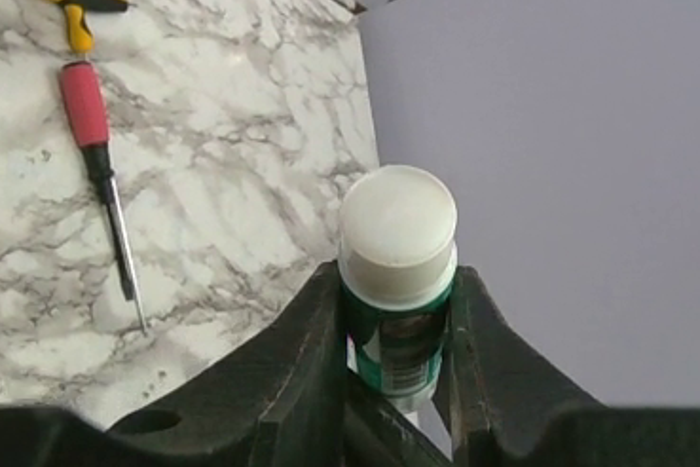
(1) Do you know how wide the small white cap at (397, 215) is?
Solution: Around 0.017 m.
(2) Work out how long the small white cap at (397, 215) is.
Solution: Around 0.024 m.
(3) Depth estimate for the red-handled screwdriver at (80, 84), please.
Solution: Around 0.493 m.
